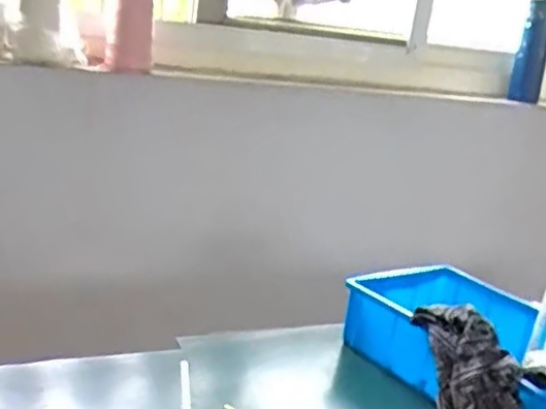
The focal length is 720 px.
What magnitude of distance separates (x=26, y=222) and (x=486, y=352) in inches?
34.80

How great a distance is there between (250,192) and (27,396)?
80.6cm

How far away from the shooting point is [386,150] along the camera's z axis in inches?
62.59

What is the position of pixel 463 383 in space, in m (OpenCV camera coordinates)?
(0.186, 0.176, 0.729)

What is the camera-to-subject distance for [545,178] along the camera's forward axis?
1.745 m

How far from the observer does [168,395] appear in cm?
74.7

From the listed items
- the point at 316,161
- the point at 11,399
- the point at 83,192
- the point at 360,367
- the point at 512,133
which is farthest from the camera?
the point at 512,133

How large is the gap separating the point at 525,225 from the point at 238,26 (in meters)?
0.909

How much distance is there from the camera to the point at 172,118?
1.241 m

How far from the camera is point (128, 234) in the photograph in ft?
4.636

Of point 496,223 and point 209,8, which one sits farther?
point 496,223

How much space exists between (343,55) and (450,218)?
1.716 ft

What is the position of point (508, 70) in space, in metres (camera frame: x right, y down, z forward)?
(0.519, -0.297, 1.653)

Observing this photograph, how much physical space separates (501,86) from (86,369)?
3.951ft

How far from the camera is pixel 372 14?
1.457 metres

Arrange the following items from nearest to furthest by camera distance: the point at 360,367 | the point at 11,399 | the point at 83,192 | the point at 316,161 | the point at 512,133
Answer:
1. the point at 11,399
2. the point at 360,367
3. the point at 83,192
4. the point at 316,161
5. the point at 512,133

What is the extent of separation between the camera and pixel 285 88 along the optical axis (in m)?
1.359

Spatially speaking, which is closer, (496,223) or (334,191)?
(334,191)

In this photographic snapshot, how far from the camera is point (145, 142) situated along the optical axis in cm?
126.4

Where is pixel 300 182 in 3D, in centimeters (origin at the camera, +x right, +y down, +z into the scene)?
(5.6, -4.6, 150.5)

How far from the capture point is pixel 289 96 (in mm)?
1372

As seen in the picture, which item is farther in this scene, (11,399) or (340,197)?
(340,197)

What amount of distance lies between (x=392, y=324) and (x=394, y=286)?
12.9 centimetres
